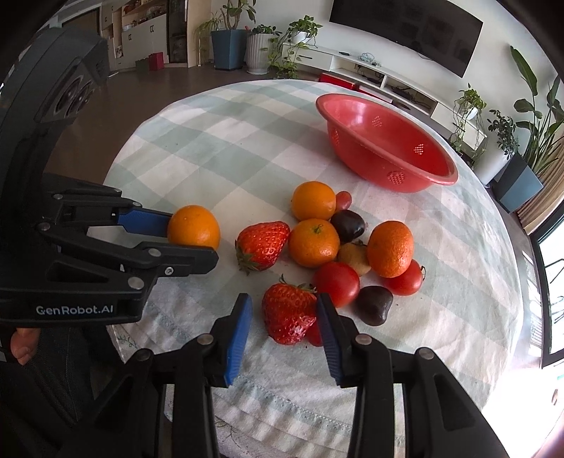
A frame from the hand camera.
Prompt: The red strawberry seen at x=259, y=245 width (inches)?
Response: 1.4 inches

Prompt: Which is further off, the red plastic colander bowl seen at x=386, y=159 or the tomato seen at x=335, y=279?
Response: the red plastic colander bowl

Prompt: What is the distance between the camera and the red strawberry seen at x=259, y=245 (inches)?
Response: 5.4 inches

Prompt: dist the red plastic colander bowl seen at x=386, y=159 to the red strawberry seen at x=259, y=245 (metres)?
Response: 0.130 metres

